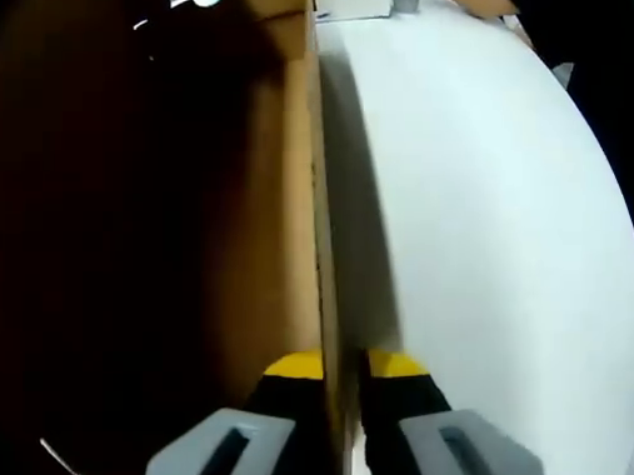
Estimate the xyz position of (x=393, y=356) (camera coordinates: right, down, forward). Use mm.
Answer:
(31, 50, 98)

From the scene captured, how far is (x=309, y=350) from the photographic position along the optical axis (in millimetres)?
119

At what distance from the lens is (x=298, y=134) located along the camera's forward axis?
0.161 meters

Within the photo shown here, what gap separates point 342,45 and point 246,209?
18.2cm

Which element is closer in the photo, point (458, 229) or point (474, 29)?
point (458, 229)

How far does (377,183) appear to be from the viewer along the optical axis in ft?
0.491

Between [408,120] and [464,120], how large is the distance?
0.045 meters

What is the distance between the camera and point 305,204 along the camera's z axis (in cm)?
14.5

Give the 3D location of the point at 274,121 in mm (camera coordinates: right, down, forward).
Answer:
(-30, -79, 167)

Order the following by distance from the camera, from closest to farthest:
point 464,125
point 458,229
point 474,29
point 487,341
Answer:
point 487,341 < point 458,229 < point 464,125 < point 474,29

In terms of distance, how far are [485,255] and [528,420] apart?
0.113 metres

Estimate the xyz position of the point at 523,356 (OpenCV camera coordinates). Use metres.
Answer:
(0.116, 0.070, 0.105)

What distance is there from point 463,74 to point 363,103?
0.345 ft

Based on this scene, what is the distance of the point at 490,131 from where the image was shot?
0.496ft

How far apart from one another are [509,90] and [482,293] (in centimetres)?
18.9

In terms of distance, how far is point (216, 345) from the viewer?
0.427ft

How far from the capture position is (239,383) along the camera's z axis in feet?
0.401

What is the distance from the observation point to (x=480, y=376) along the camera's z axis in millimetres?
107

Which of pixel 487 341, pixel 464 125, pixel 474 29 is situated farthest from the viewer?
pixel 474 29

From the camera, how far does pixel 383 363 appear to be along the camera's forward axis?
9.4cm

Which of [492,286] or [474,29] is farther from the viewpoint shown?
[474,29]

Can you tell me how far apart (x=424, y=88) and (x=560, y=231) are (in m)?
0.150
